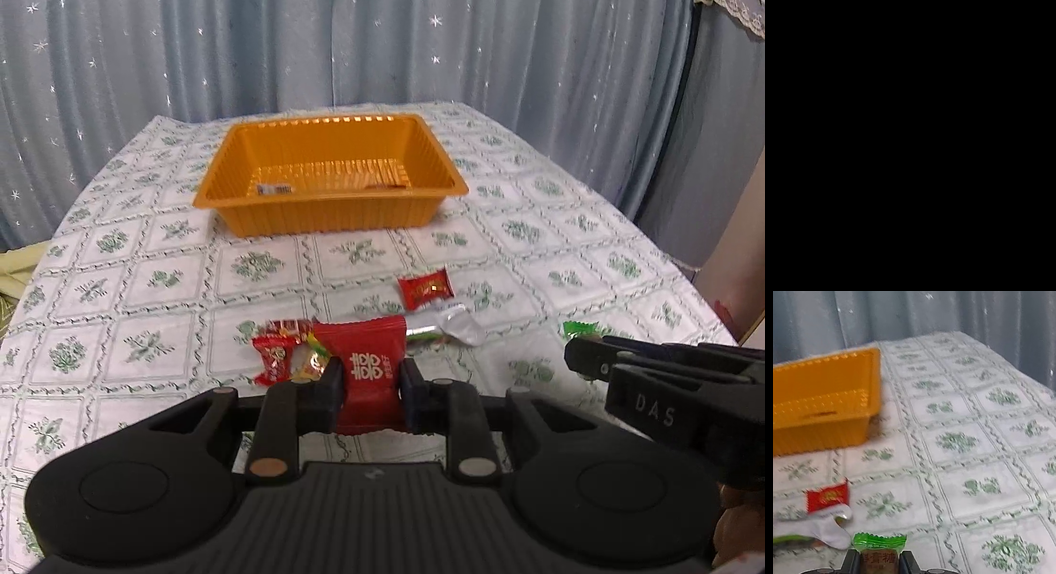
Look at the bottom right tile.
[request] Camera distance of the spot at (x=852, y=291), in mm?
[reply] roughly 781 millimetres
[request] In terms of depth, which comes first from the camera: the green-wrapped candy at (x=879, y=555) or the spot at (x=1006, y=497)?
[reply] the green-wrapped candy at (x=879, y=555)
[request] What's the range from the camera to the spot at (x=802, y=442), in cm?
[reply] roughly 37.1 centimetres
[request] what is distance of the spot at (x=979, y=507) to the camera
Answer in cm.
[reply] roughly 28.2 centimetres
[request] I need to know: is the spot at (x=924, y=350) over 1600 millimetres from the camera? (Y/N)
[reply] N
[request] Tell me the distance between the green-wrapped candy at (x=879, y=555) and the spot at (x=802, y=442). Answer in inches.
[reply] roughly 10.8 inches
